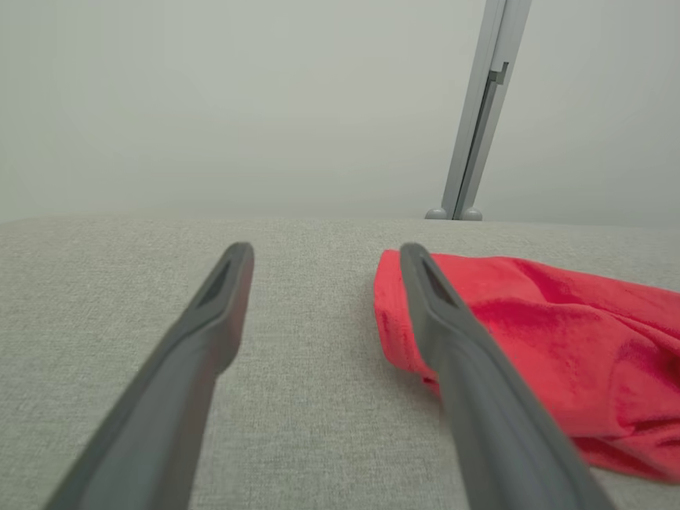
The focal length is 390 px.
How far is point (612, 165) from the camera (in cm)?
69.4
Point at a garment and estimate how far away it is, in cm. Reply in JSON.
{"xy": [678, 383], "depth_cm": 18.5}
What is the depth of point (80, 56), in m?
0.571
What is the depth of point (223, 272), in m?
0.091
